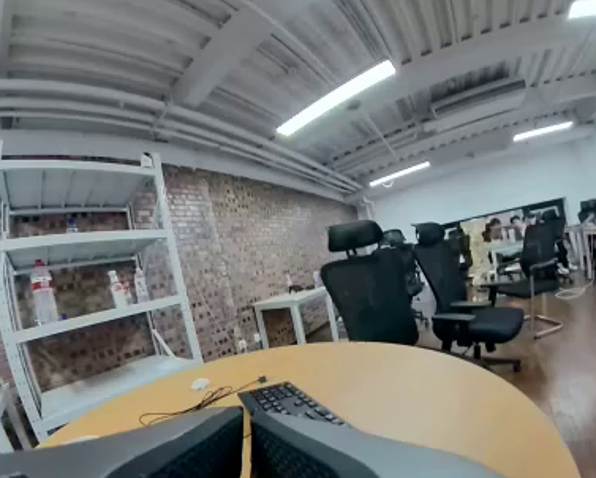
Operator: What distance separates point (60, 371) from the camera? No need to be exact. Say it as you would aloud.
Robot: Ninety-three centimetres.
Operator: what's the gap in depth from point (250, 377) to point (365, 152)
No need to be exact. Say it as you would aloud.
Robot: Three hundred fifty-five centimetres.
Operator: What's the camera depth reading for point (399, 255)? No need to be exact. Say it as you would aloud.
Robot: One hundred forty centimetres.
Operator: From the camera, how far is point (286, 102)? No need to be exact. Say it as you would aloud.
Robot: Two hundred seventy-four centimetres.
